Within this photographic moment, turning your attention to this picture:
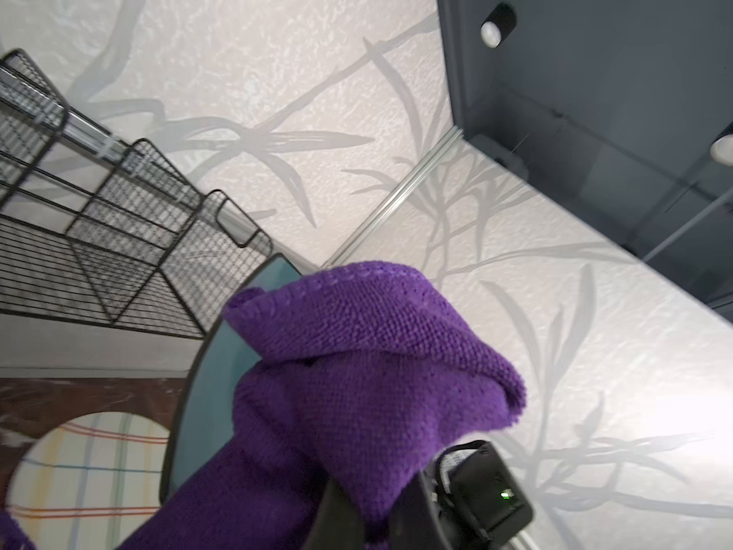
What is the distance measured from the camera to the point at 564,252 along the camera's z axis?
2.347 ft

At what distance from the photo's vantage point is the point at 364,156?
0.736m

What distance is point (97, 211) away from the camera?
0.437m

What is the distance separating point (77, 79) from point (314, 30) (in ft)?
1.041

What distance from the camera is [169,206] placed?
1.678 ft

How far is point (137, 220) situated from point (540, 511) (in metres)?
0.887

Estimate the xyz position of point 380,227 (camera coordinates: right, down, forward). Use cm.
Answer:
(4.2, -13.2, 91.0)

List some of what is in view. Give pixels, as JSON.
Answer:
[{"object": "teal plate", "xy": [209, 381]}]

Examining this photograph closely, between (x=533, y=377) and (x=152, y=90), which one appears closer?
(x=152, y=90)

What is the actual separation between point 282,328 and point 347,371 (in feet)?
0.068

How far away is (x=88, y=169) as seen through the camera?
1.355ft

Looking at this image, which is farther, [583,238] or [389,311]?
[583,238]

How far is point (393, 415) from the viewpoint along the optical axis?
0.069 meters

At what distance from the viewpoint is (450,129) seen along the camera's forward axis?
0.871 meters

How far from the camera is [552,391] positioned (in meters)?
0.655

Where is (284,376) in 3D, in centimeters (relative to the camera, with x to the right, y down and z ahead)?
(-2.1, 2.5, 8.2)

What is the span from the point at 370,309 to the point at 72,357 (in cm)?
75.2

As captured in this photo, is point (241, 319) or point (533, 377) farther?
point (533, 377)
